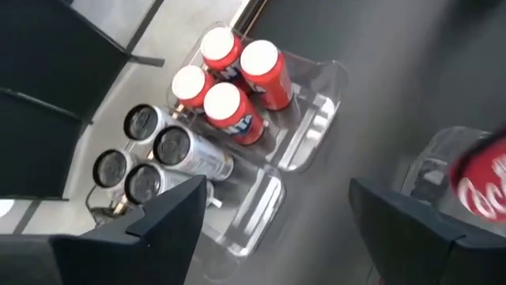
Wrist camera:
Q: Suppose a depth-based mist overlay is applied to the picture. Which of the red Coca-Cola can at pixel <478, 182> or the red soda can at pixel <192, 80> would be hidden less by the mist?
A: the red Coca-Cola can
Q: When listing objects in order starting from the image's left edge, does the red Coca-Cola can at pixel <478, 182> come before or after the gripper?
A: after
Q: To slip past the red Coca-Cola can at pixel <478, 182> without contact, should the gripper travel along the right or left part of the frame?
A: left
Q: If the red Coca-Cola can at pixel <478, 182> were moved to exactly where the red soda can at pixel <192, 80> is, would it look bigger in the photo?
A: no
